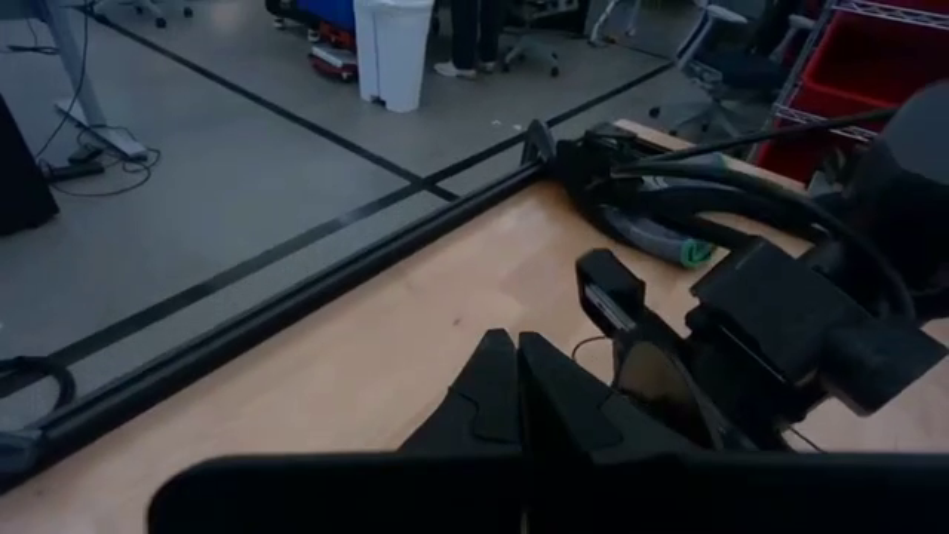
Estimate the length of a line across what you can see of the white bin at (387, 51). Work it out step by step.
Physical size: about 37.9 cm
Opposite edges: (358, 56), (424, 56)
Size in pixels = 424 - 358 = 66 px
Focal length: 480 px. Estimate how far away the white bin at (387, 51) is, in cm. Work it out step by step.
Depth = focal length * physical size / size in pixels = 480 * 37.9 / 66 = 275.6 cm
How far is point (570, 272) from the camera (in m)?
0.475
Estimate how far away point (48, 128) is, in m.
2.087
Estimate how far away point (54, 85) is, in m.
2.438
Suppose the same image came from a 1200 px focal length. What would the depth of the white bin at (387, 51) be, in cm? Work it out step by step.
Depth = focal length * physical size / size in pixels = 1200 * 37.9 / 66 = 689.1 cm
